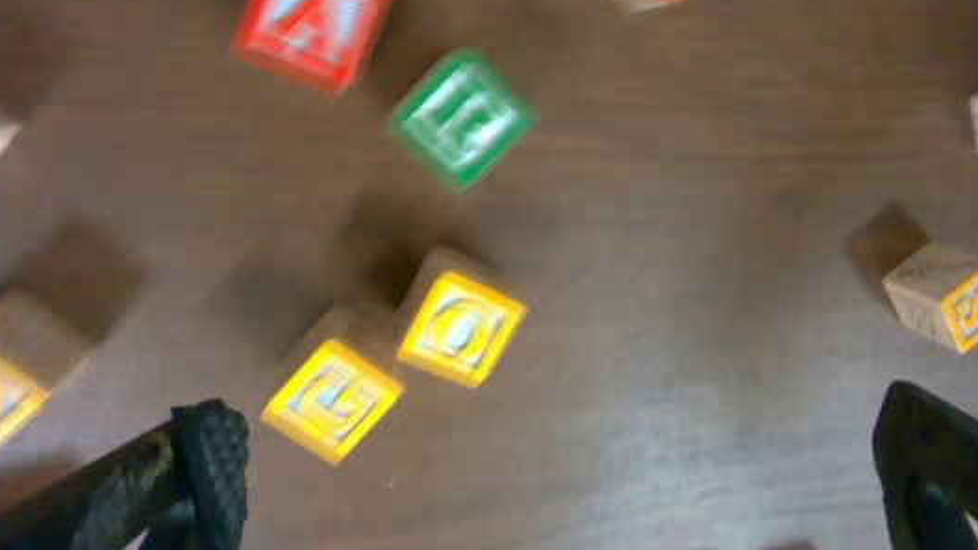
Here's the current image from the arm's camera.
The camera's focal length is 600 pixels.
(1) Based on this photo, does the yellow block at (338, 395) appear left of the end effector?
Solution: Yes.
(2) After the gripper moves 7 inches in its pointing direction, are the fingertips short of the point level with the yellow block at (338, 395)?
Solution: No.
